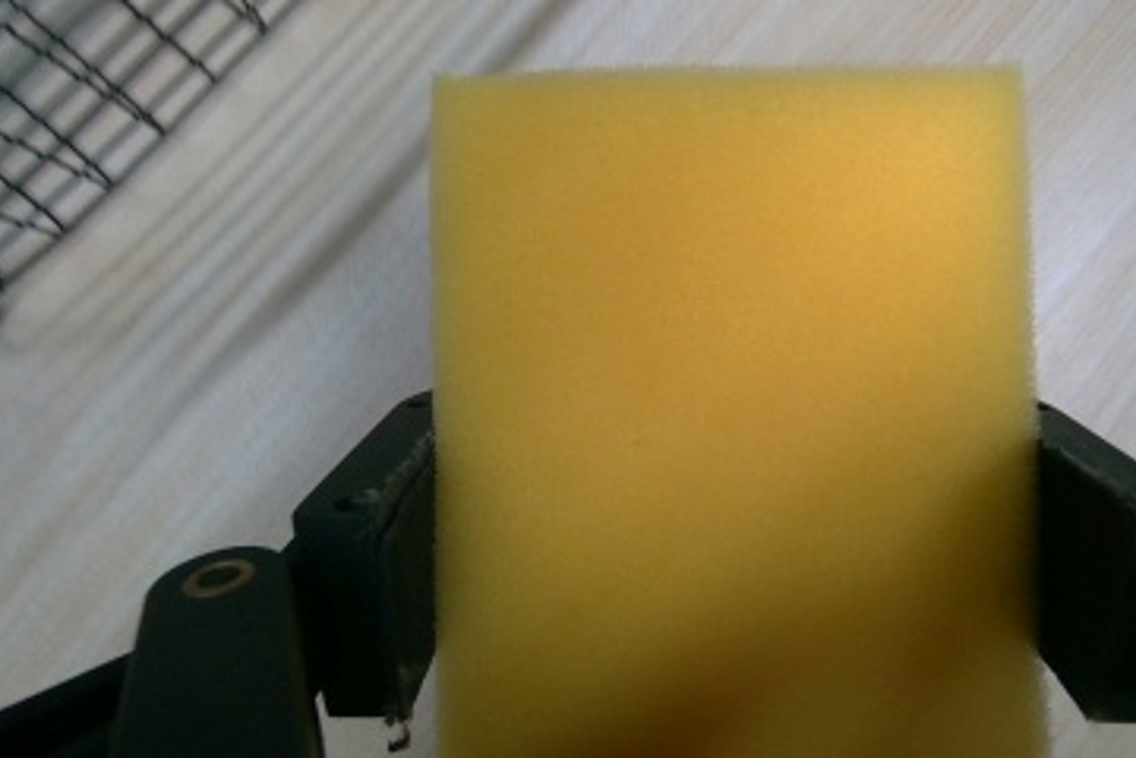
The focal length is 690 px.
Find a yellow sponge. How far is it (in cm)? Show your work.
Location: (730, 415)
Opposite edges: (436, 418), (1032, 411)
Span in pixels = √((1032 − 436)² + (418 − 411)²) = 596 px
Real span ≈ 6.9 cm
Depth = focal length × real span ÷ span in pixels = 690 × 6.9 ÷ 596 = 8.0 cm
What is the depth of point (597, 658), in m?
0.08
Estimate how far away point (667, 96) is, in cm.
7.5
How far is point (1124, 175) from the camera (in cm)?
13.7
